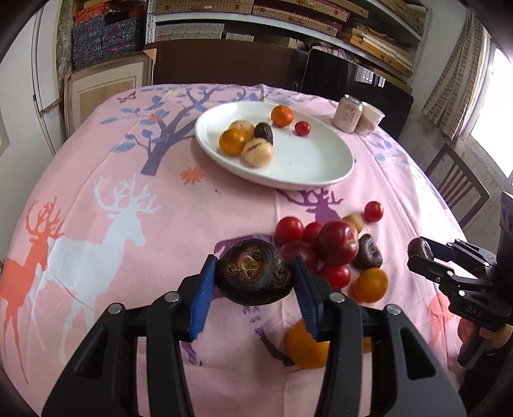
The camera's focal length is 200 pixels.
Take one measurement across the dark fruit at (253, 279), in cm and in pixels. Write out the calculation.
Actual size ≈ 4.1 cm
Edge pixels: (253, 237), (253, 306)
Apparent size = 306 − 237 = 69 px
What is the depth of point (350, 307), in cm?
6.5
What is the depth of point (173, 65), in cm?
80.3
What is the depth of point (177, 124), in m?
0.317
